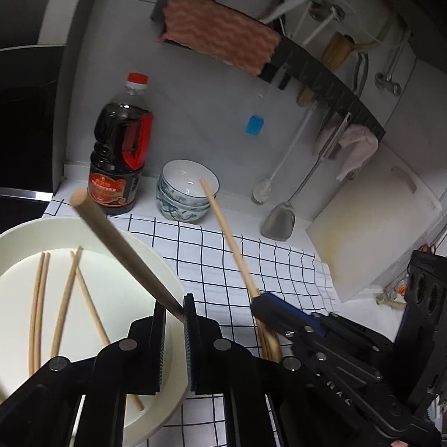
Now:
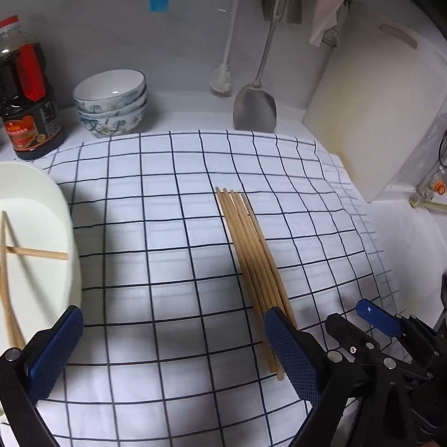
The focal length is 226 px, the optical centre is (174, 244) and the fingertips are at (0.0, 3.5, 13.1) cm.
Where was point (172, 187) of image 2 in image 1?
[222, 279]
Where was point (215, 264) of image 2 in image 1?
[246, 339]
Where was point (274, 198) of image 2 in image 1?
[282, 297]
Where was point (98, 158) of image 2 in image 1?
[170, 239]
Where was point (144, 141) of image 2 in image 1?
[204, 235]
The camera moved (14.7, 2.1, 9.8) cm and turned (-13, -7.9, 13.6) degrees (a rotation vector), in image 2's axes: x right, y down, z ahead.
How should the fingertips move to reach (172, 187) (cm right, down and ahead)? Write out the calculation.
Same point in image 1: (222, 279)
Lens distortion: small
Without the rotation = (222, 279) rotated by (13, 7.9, -13.6) degrees = (256, 212)
Shift in x = 256 - 172 = 84 px
Pixels from centre = 256 - 174 = 82 px
Depth = (focal length · move right - pixels from centre · move ahead) / shift = (226 · 14.7 - 82 · 9.8) / 84 = (3322.2 - 803.6) / 84 = 2518.6 / 84 = 30.0 cm
Right of the camera = (x - centre x) · depth / focal length = (172 - 174) · 30.0 / 226 = -0.3 cm
Down from the camera = (y - centre y) · depth / focal length = (187 - 244) · 30.0 / 226 = -7.6 cm
From the fingertips = (right, down, depth) - fingertips = (-0.3, -7.6, 30.0) - (0.0, 3.5, 13.1) = (-0.3, -11.1, 16.9) cm
Between the fingers? no
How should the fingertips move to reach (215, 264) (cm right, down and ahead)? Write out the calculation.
Same point in image 1: (246, 339)
Lens distortion: too large to triangulate
Estimated depth ≈ 24.3 cm
Right of the camera = (x - centre x) · depth / focal length = (215 - 174) · 24.3 / 226 = 4.4 cm
Down from the camera = (y - centre y) · depth / focal length = (264 - 244) · 24.3 / 226 = 2.2 cm
From the fingertips = (right, down, depth) - fingertips = (4.4, 2.2, 24.3) - (0.0, 3.5, 13.1) = (4.4, -1.3, 11.2) cm
Between the fingers? no
